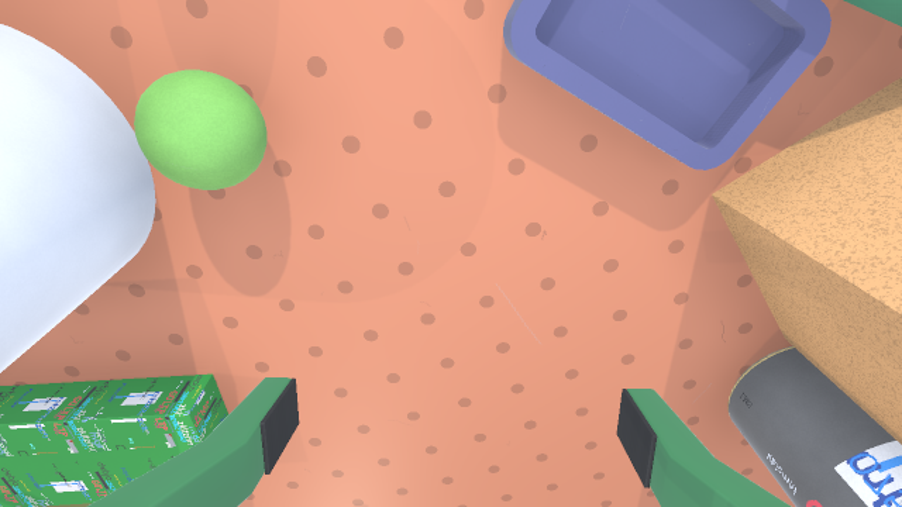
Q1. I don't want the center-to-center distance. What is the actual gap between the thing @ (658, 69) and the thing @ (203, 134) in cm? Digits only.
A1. 9.6

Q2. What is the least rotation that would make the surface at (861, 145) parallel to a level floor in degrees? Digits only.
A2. 90

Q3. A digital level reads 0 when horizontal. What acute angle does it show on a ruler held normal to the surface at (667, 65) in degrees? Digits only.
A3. 90

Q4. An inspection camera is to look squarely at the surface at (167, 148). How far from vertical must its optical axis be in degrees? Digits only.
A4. 9

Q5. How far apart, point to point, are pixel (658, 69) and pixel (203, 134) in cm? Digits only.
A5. 16.8

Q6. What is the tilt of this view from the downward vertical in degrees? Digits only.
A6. 28

